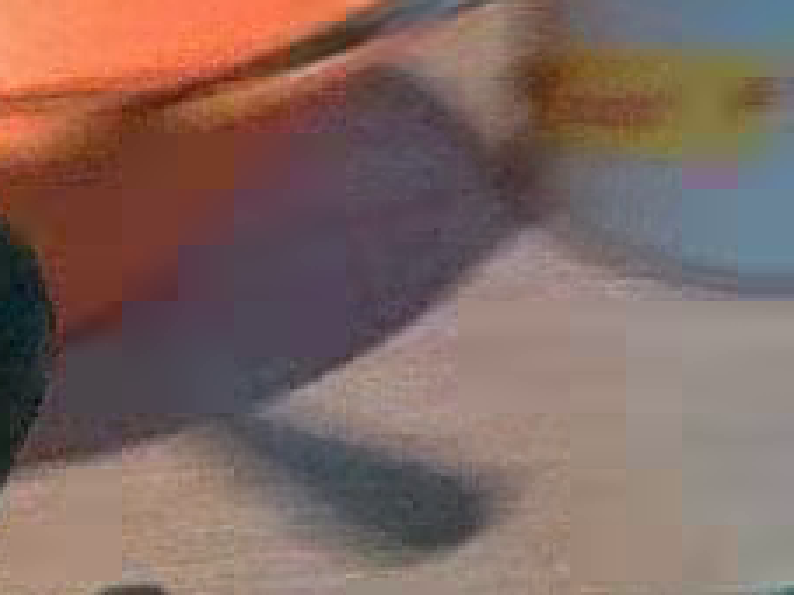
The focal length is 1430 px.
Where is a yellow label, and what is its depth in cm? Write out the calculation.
Pixel: (676, 106)
Endpoints: (662, 50), (662, 159)
Size in pixels = 159 - 50 = 109 px
Actual size: about 1.7 cm
Distance = focal length * actual size / size in pixels = 1430 * 1.7 / 109 = 22.3 cm
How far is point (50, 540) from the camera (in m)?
0.168
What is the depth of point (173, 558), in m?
0.165
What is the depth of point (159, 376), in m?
0.199
